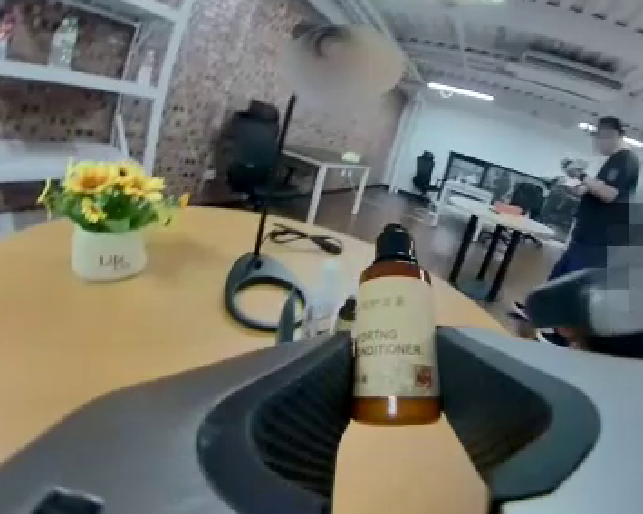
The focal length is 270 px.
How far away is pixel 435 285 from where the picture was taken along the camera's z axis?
66.2 centimetres

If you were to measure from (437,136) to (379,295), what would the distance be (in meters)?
5.674

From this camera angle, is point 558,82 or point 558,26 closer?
point 558,26

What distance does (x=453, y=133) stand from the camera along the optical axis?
4555mm

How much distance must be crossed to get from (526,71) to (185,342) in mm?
4293

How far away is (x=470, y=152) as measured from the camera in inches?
178.75

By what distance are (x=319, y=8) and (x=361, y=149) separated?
266.8 cm

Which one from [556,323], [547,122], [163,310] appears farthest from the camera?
[547,122]

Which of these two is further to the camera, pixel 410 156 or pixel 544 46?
pixel 410 156

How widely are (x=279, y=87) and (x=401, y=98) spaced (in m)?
3.340

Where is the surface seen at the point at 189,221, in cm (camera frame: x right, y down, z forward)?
(-33.7, -7.8, 68.8)

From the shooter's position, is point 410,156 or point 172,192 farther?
point 410,156

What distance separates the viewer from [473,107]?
13.695 feet

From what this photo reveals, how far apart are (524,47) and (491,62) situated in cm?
56.0

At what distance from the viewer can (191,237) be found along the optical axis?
622 millimetres

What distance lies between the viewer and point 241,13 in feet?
5.956

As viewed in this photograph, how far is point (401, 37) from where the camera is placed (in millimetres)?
3510

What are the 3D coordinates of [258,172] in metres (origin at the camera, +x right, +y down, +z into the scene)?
(-0.602, -0.749, 2.459)

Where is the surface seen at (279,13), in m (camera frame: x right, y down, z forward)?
(-0.552, -2.341, 2.069)

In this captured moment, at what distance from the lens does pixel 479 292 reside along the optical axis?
7.552 ft

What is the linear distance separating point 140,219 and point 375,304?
44.7cm

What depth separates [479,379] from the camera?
8.0 centimetres

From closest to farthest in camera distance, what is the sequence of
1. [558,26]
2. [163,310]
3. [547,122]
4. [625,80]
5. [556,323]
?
[556,323]
[163,310]
[558,26]
[625,80]
[547,122]
